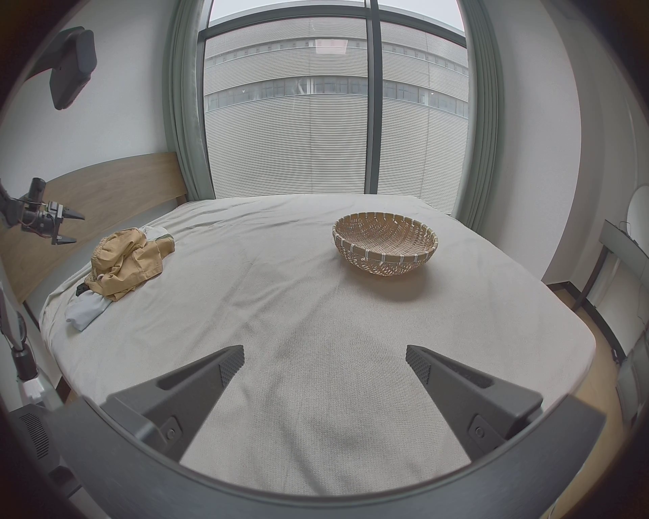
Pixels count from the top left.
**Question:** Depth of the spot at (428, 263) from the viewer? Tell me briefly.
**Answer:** Approximately 437 millimeters.

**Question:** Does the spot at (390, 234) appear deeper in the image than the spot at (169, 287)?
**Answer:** yes

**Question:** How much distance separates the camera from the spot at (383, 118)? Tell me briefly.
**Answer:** Maybe 1062 millimeters.

